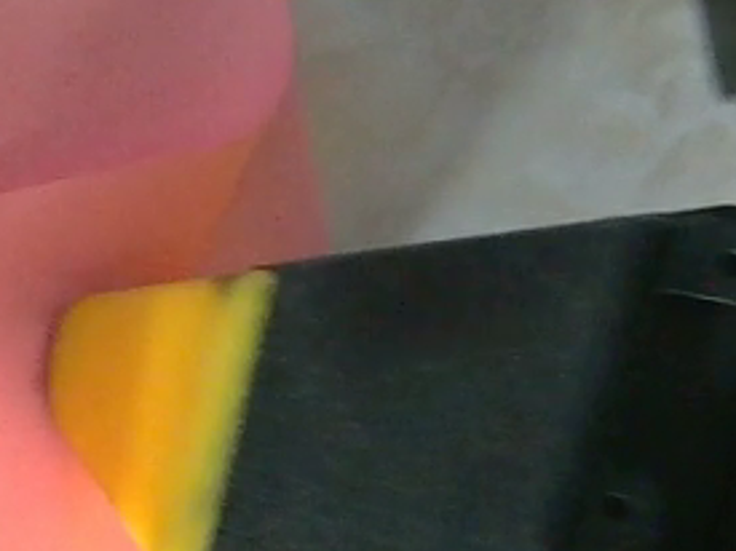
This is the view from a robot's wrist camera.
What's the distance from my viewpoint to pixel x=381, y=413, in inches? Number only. 4.0
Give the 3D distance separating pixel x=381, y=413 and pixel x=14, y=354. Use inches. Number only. 2.1
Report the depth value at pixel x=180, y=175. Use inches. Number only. 5.6
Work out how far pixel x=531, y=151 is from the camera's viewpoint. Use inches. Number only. 7.3
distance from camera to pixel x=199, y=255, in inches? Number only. 5.7
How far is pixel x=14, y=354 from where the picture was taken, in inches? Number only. 5.1
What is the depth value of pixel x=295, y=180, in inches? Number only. 6.1
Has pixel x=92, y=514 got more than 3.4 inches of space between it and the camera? Yep
